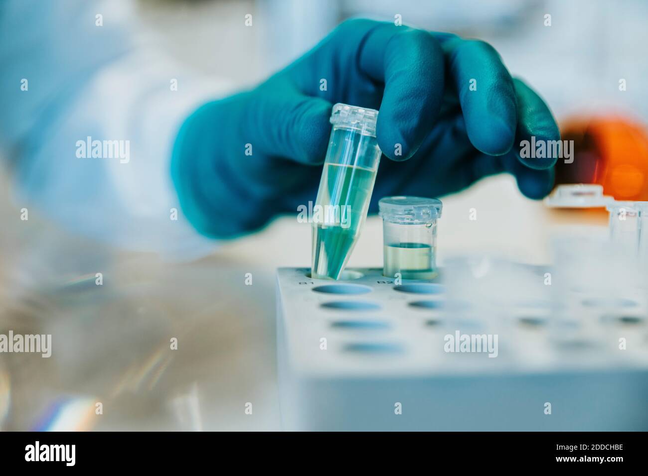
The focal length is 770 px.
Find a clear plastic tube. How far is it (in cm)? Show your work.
Location: (343, 189)
Edges: (326, 278), (360, 107)
Apparent span = sqrt((360 - 326)^2 + (278 - 107)^2) = 174 px
True span ≈ 3.8 cm
Distance = focal length * true span / apparent span = 770 * 3.8 / 174 = 16.8 cm
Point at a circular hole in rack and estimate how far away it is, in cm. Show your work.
Location: (343, 289)
Edges: (313, 289), (371, 290)
Apparent span = sqrt((371 - 313)^2 + (290 - 289)^2) = 58 px
True span ≈ 1.2 cm
Distance = focal length * true span / apparent span = 770 * 1.2 / 58 = 15.9 cm
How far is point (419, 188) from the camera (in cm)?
22.5
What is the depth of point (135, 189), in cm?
23.3
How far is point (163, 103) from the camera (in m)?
0.237
